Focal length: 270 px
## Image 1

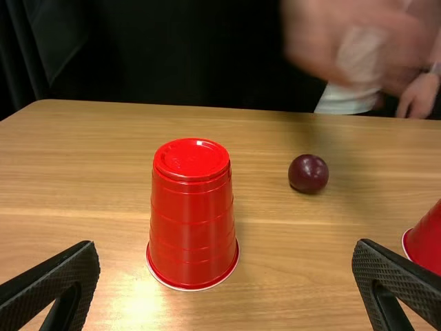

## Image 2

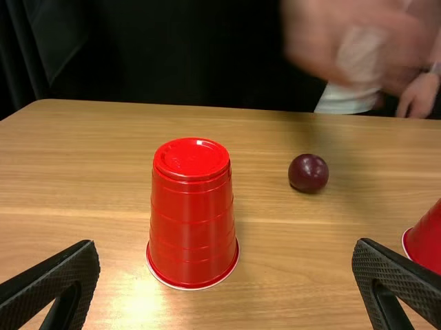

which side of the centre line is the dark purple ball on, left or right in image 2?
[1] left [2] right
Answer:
[2] right
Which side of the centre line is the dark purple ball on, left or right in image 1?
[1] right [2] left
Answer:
[1] right
